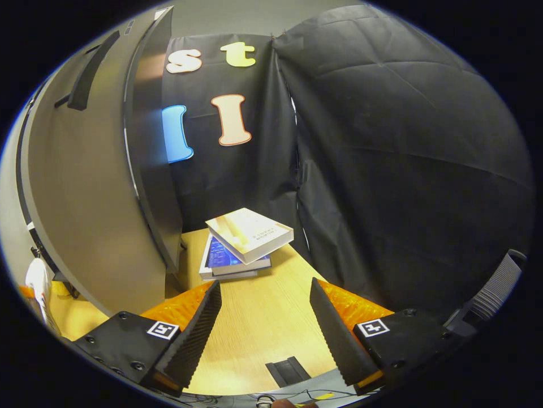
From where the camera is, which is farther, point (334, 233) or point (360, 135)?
point (334, 233)

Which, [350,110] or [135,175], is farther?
[350,110]

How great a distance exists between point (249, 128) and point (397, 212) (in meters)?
0.789

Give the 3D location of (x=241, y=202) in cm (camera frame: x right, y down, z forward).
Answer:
(-15.3, -0.8, 90.2)

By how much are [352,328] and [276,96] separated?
108.6 centimetres

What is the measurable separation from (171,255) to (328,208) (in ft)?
2.333

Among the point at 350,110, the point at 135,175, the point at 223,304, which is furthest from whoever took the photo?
the point at 350,110

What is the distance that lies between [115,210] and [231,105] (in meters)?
0.796

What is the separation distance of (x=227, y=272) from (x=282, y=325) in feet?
0.701

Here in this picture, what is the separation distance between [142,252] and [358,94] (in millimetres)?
804

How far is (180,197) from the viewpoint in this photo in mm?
713

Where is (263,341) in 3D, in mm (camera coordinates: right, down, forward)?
(-12, 309, 258)

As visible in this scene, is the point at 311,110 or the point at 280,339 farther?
the point at 311,110

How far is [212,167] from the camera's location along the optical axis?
77.0cm

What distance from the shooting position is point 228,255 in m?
0.461

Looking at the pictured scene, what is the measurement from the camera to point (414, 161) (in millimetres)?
415

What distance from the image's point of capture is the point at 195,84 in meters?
0.618

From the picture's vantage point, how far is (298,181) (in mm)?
936

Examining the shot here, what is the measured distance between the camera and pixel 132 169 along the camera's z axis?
0.236 m

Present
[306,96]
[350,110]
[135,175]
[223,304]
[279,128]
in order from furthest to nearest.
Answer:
[279,128] > [306,96] > [350,110] > [223,304] > [135,175]

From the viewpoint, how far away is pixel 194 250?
589mm

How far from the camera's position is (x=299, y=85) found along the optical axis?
2.388ft

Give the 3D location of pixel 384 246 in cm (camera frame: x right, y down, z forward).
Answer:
(45.1, 18.4, 59.1)
